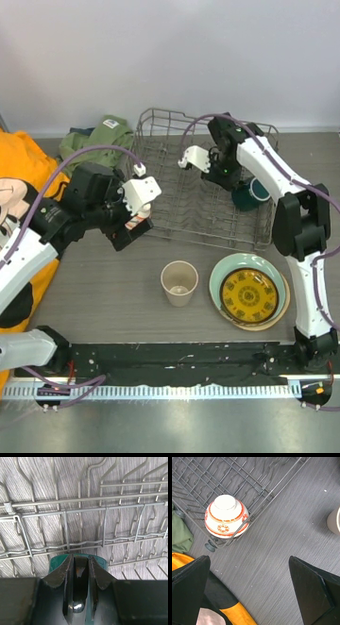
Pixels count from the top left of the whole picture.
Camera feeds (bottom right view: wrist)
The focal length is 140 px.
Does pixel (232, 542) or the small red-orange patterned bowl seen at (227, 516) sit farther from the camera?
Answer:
Pixel (232, 542) is the farther one.
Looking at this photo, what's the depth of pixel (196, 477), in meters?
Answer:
Depth: 0.409 meters.
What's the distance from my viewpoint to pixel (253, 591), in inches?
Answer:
The depth is 15.7 inches.
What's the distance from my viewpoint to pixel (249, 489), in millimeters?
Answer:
374 millimeters, roughly.
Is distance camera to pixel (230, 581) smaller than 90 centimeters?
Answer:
yep
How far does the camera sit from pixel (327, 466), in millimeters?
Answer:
I'd estimate 322 millimeters.
